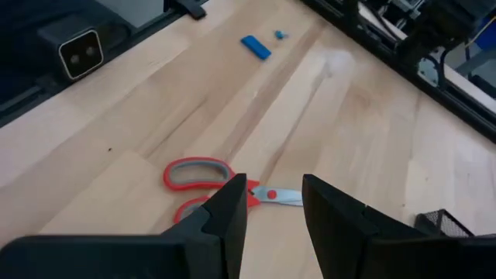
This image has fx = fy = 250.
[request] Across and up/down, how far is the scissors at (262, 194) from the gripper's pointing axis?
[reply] Right: 3 millimetres, down: 98 millimetres.
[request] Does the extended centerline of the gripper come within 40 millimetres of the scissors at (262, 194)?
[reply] no
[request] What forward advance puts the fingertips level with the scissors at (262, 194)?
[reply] Approx. 144 millimetres.
